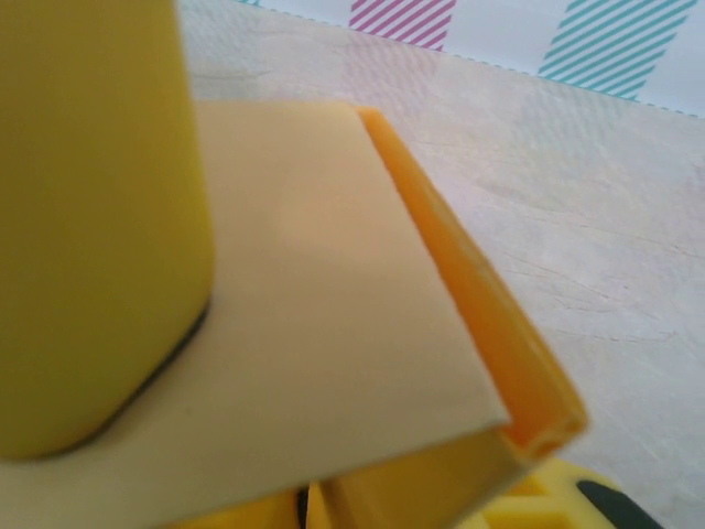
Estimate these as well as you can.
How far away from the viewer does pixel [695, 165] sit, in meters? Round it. 0.28
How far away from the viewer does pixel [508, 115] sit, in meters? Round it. 0.29
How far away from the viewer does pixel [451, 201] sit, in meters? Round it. 0.21
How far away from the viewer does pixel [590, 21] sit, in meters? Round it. 0.35
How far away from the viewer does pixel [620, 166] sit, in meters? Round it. 0.27
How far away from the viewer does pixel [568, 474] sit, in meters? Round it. 0.06
